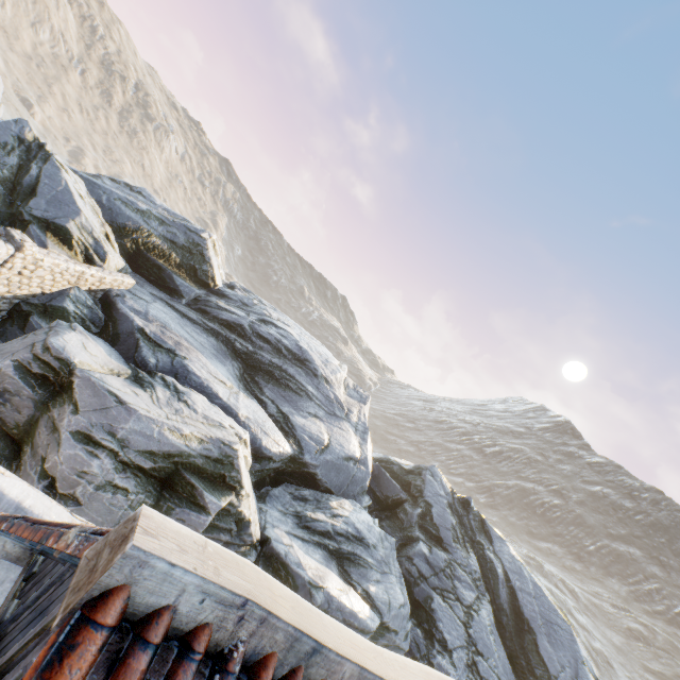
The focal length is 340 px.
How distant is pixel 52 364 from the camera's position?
807 centimetres

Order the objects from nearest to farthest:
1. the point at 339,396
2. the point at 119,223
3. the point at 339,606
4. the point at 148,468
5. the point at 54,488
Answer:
the point at 54,488, the point at 148,468, the point at 339,606, the point at 119,223, the point at 339,396

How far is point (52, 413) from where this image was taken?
7.50 meters

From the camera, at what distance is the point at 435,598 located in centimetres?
1462

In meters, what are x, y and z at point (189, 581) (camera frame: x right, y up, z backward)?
(-0.55, -0.89, -1.25)

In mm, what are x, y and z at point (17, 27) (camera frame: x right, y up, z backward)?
(-72852, 70692, -76812)

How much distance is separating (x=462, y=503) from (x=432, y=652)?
29.7 feet

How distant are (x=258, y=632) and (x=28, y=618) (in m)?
2.93

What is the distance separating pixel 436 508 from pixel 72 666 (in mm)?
20986

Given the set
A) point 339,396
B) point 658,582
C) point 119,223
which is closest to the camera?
point 119,223

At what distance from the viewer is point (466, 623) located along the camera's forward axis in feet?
47.3

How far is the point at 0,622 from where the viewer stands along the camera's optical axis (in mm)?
3047

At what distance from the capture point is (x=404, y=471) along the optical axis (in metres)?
22.9

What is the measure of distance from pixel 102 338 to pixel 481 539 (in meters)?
21.3

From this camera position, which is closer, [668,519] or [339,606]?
[339,606]

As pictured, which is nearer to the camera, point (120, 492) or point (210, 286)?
point (120, 492)

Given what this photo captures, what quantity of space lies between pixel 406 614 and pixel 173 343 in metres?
13.2

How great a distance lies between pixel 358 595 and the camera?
1148 centimetres

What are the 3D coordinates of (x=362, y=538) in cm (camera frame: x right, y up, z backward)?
(92, -800, -1372)

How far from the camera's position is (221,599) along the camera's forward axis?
4.33 feet

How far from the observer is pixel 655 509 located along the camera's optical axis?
76312mm

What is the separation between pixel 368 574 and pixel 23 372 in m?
12.5

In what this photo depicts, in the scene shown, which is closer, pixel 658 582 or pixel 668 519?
pixel 658 582
